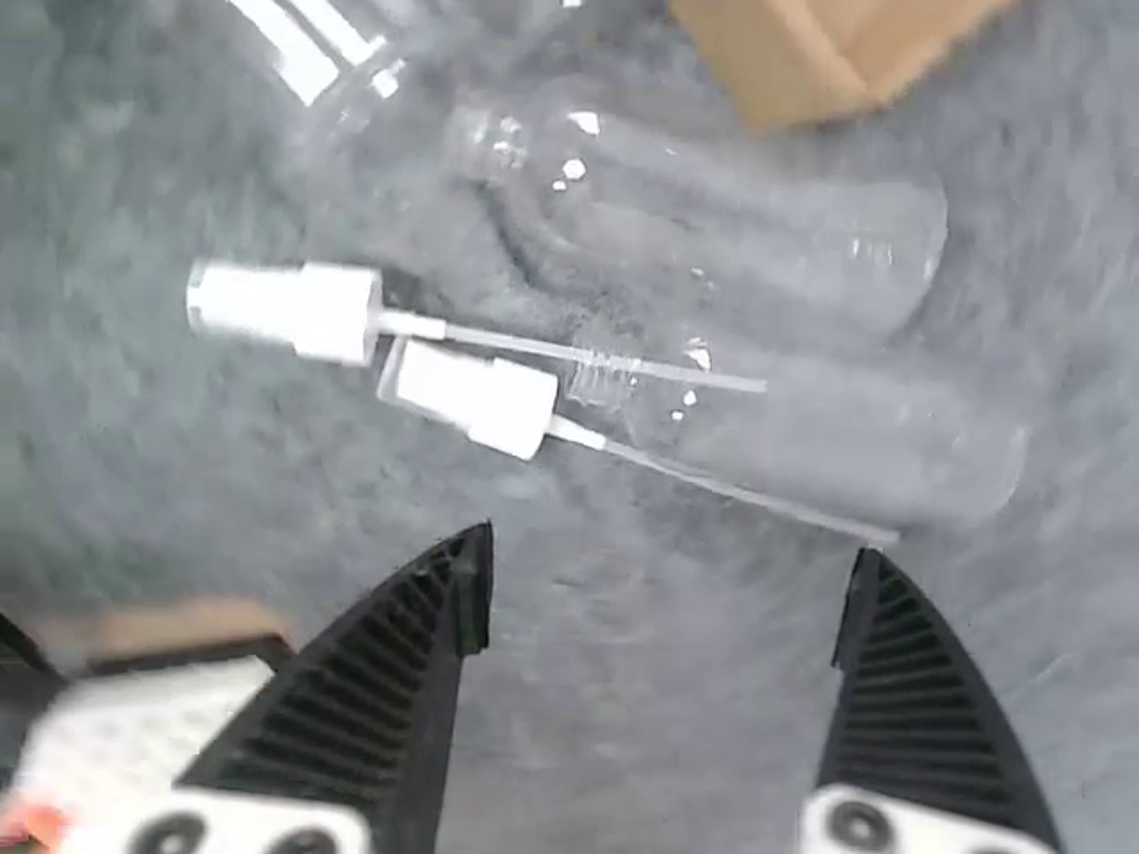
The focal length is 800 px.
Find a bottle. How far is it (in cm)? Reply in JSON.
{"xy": [757, 235], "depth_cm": 22.4}
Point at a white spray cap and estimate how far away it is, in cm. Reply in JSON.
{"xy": [310, 306], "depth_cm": 20.6}
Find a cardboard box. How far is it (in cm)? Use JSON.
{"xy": [796, 61], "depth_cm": 17.6}
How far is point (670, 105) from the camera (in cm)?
21.6
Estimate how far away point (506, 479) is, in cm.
22.6
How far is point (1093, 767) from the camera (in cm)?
26.9
